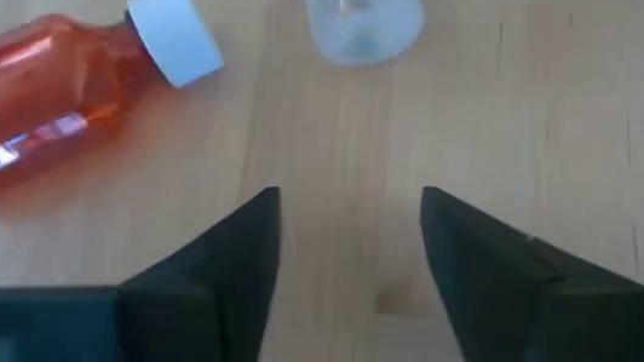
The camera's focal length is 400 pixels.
Taking the red bottle at pixel (36,93) as the fixed target, in which direction, right or left, must the small white bottle at pixel (364,9) travel within the frame?
A: right B: left
-> B
Which vertical direction in the frame gets the small white bottle at pixel (364,9) over to the red bottle at pixel (36,93)?
A: down B: up
-> A
